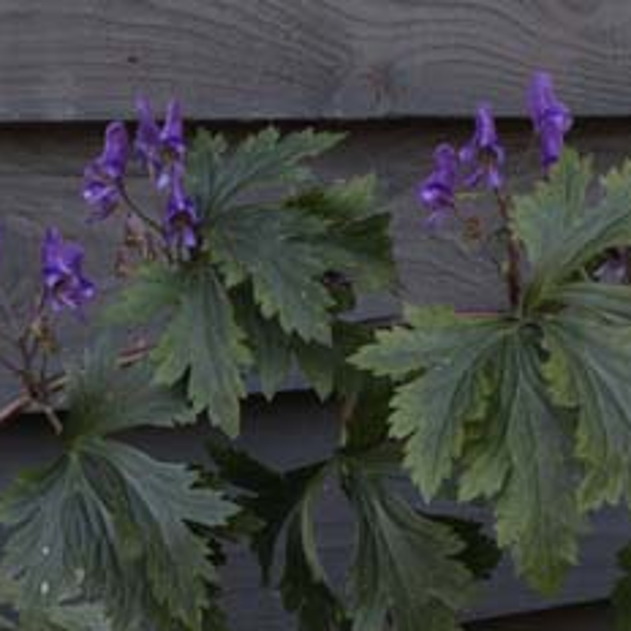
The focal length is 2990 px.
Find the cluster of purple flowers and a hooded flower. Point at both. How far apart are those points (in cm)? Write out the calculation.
Cluster of purple flowers: at (159, 167), depth ≈ 154.2 cm
Hooded flower: at (548, 118), depth ≈ 157.6 cm
Gap in the image plane ≈ 20.4 cm
Depth gap = 157.6 - 154.2 = 3.4 cm
Total distance = √(gap in the image plane² + depth gap²) = √(20.4² + 3.4²) = 20.7 cm
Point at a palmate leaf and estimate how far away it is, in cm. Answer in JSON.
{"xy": [115, 515], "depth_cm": 149.5}
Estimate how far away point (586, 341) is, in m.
1.435
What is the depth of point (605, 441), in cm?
141.8
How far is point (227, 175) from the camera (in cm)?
153.4
